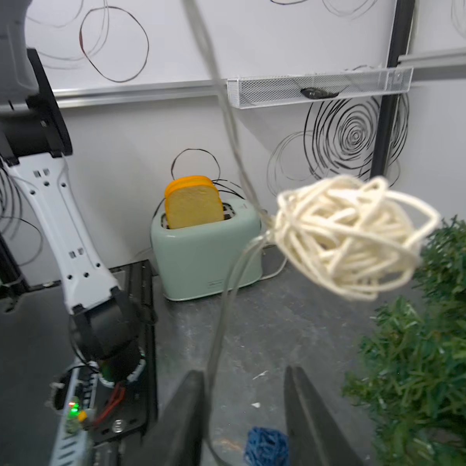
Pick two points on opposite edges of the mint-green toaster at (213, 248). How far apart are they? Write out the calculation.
Real size ≈ 18.1 cm
Edge pixels: (155, 256), (246, 244)
Size in pixels = √((246 − 155)² + (256 − 244)²) = 92 px
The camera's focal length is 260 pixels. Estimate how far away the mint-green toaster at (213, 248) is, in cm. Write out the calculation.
Distance from the camera = focal length × real size ÷ size in pixels = 260 × 18.1 ÷ 92 = 51.2 cm
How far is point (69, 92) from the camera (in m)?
0.506
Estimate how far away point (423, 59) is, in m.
0.630
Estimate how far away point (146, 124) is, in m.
0.582
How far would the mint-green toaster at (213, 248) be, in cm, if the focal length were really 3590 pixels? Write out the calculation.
Distance from the camera = focal length × real size ÷ size in pixels = 3590 × 18.1 ÷ 92 = 706.3 cm
